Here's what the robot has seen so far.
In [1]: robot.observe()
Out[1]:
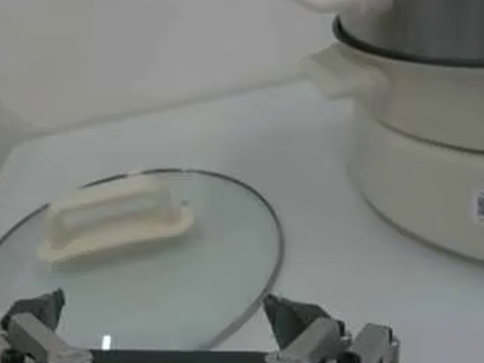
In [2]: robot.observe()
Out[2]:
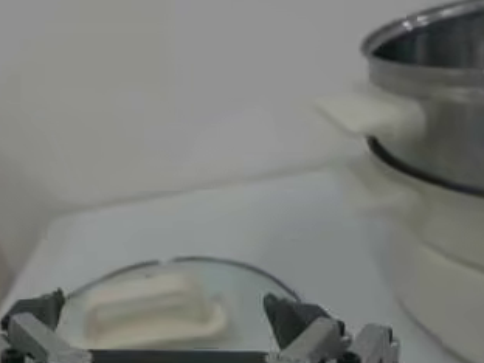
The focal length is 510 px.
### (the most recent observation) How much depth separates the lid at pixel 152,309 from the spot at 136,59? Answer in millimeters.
260 millimeters

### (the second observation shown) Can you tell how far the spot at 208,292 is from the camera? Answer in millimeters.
525 millimeters

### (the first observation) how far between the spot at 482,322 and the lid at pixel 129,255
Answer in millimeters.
266 millimeters

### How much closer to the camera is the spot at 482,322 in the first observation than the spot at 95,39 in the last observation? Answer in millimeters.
334 millimeters

